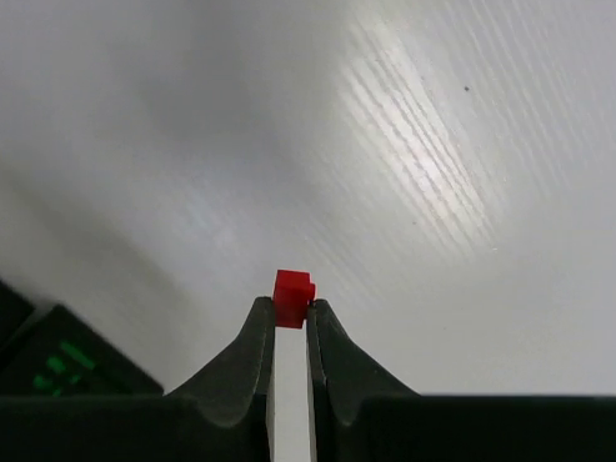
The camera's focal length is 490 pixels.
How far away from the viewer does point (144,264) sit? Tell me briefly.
24.0 centimeters from the camera.

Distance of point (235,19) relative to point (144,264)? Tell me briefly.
I'd say 12.1 centimeters.

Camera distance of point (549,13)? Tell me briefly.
Close to 19.4 centimeters.

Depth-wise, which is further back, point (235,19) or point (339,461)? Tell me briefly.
Point (235,19), it's more distant.

